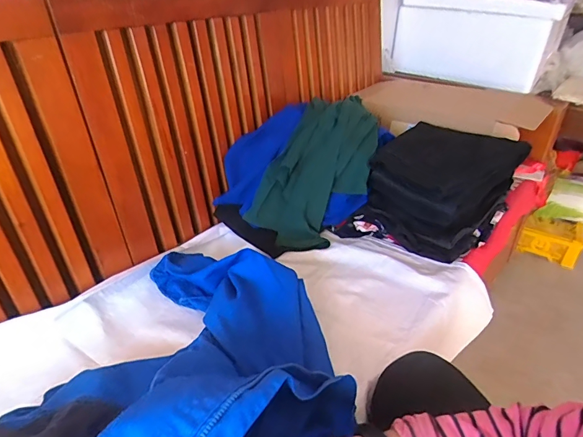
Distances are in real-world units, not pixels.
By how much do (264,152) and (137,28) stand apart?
314mm

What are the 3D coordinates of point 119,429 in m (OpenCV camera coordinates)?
(-0.139, 0.171, 0.330)

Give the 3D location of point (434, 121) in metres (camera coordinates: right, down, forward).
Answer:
(0.347, -0.235, 0.991)

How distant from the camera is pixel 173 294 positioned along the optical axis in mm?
700

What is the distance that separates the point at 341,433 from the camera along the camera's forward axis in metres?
0.47

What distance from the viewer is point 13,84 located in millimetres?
558

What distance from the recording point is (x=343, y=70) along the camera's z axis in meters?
1.17

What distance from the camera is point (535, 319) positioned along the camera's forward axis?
45.05 inches

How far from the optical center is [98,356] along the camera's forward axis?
60.5cm

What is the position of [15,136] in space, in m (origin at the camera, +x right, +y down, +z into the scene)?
(-0.389, -0.116, 0.574)

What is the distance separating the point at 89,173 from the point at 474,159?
27.53 inches

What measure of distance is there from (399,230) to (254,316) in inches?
15.48

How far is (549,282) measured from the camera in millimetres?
1287

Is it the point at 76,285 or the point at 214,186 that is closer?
the point at 76,285

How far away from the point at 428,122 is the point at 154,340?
79.3 centimetres

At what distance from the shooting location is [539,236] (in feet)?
4.58

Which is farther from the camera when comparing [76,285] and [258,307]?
[76,285]

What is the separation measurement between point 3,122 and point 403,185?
0.65m

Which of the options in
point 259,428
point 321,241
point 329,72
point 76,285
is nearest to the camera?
point 259,428

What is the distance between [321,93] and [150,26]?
1.734 ft

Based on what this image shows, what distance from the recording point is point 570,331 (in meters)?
1.13

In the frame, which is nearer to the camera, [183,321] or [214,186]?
[183,321]

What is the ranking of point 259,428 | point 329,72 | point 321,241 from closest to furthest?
point 259,428 → point 321,241 → point 329,72
